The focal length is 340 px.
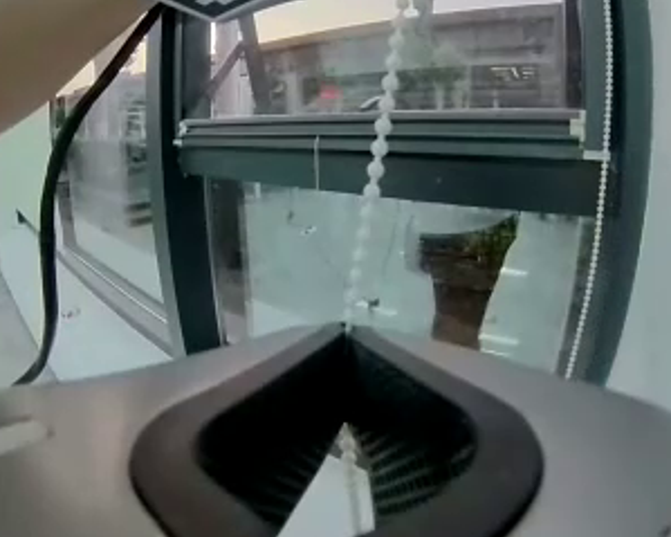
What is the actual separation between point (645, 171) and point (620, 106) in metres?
0.080

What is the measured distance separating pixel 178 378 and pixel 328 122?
1.567ft

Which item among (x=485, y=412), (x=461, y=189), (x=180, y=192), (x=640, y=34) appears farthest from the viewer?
(x=180, y=192)

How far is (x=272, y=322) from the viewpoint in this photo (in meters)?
0.893

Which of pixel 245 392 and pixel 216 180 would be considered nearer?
pixel 245 392

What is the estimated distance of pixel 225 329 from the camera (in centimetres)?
98.8

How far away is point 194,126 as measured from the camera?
659mm

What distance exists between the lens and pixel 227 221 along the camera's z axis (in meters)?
0.830

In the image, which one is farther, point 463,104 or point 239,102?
point 239,102

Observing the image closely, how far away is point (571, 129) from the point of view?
0.320m

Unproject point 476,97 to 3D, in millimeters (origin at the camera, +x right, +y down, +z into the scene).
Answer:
(190, -217, 384)

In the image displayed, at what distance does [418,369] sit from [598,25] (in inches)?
16.64

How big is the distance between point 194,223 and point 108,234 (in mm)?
901

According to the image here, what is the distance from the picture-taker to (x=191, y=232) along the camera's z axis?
0.817m

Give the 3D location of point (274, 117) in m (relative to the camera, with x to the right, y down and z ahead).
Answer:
(-0.108, -0.254, 0.538)

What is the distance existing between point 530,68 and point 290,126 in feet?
1.247

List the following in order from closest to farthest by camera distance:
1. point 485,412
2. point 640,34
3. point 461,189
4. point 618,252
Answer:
1. point 485,412
2. point 640,34
3. point 618,252
4. point 461,189

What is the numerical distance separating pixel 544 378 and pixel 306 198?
0.629m

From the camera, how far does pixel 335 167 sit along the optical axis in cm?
51.2

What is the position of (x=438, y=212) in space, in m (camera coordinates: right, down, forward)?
(0.168, -0.086, 0.533)

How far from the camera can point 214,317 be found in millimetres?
950

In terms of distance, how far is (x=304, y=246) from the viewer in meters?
0.730

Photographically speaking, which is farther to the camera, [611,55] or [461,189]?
[461,189]
